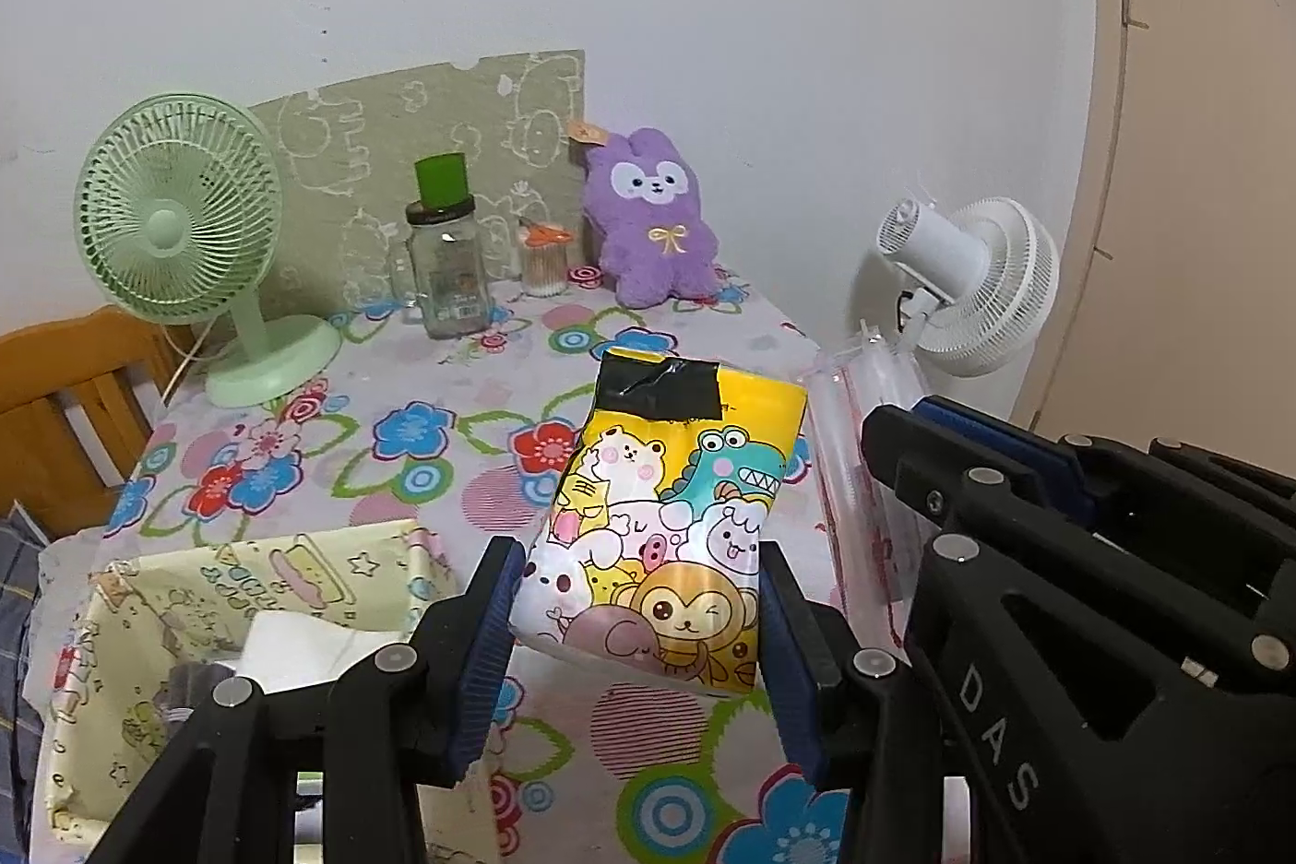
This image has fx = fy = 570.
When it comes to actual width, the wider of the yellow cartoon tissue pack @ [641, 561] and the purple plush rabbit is the purple plush rabbit.
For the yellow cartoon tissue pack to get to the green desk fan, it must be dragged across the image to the left.
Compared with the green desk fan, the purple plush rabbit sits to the right in the photo.
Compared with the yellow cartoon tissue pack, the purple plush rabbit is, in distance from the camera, farther.
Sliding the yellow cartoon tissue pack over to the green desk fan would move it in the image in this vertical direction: up.
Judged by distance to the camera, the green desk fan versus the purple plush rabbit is closer.
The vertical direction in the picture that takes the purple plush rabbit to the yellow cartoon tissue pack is down.
